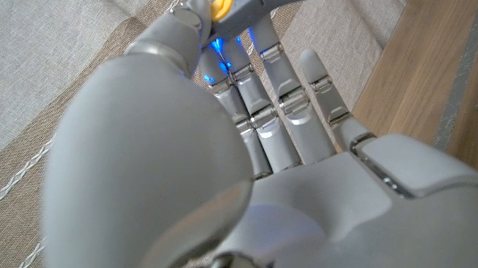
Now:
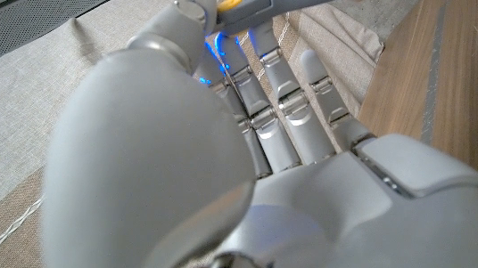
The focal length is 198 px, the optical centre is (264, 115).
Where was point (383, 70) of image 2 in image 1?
[414, 9]
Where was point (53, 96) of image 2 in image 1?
[56, 23]
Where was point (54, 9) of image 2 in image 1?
out of view
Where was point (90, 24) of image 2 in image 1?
out of view
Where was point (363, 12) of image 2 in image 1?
out of view
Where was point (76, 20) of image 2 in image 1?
out of view
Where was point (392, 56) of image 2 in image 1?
out of view
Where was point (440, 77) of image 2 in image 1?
out of view
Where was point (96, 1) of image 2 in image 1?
out of view
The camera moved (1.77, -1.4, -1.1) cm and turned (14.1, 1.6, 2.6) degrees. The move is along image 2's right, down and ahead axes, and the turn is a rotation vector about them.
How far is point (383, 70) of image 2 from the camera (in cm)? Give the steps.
Match in image 1: (414, 9)
Lens distortion: small, but non-square pixels can throw off triangulation
Depth ≈ 60.6 cm
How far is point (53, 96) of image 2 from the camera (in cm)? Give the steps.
Match in image 1: (56, 23)
Lens distortion: small, but non-square pixels can throw off triangulation
Depth ≈ 45.6 cm
